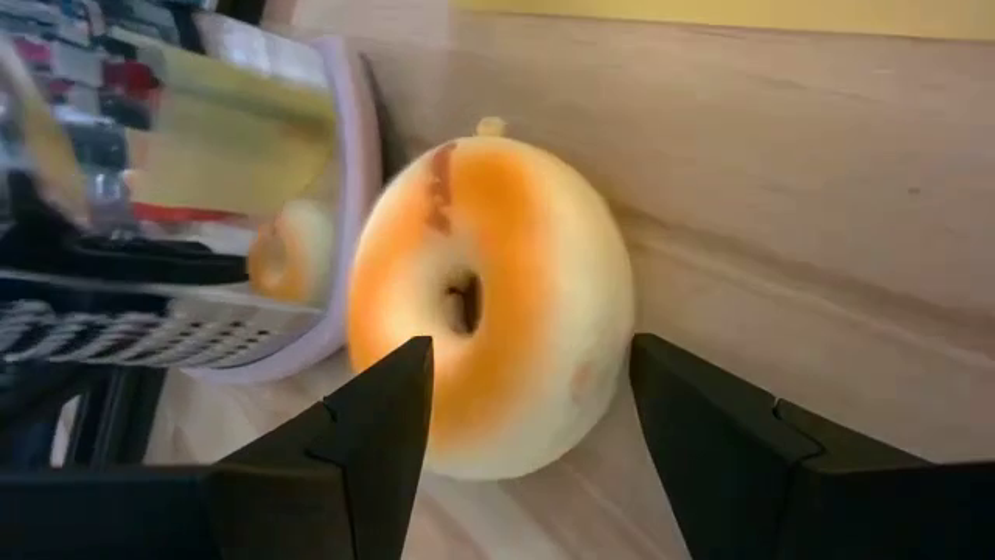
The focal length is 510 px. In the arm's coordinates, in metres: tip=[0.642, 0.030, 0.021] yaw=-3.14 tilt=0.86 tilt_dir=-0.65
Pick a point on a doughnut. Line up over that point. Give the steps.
Doughnut: at (291, 257)
Where the gripper would land: (545, 361)
Gap right in the image: about -0.083 m
Gap up in the image: about 0.029 m
Image right, in the arm's axes = (cos(yaw), sin(yaw)) = (cos(-3.14), sin(-3.14)) = (-1.000, -0.002)
Image up, in the arm's axes = (-sin(yaw), cos(yaw)) = (0.002, -1.000)
Move = gap right * image right + gap up * image up = -0.083 * (-1.000, -0.002) + 0.029 * (0.002, -1.000) = (0.083, -0.029) m
New position = tip + move = (0.642, 0.030) + (0.083, -0.029) = (0.725, 0.001) m
Distance to move = sqrt(0.083^2 + (-0.029)^2) = 0.088 m
Lined up to begin with (within 0.02 m)? 0.088 >= 0.02, so no
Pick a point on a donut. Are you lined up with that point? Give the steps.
Donut: at (492, 271)
Where the gripper would land: (545, 361)
Gap right in the image: about -0.005 m
Gap up in the image: about 0.019 m
Image right, in the arm's axes = (cos(yaw), sin(yaw)) = (cos(-3.14), sin(-3.14)) = (-1.000, -0.002)
Image up, in the arm's axes = (-sin(yaw), cos(yaw)) = (0.002, -1.000)
Move = gap right * image right + gap up * image up = -0.005 * (-1.000, -0.002) + 0.019 * (0.002, -1.000) = (0.005, -0.019) m
New position = tip + move = (0.642, 0.030) + (0.005, -0.019) = (0.647, 0.011) m
Distance to move = sqrt(0.005^2 + (-0.019)^2) = 0.01965 m
Lined up (within 0.02 m)? 0.01965 < 0.02, so yes
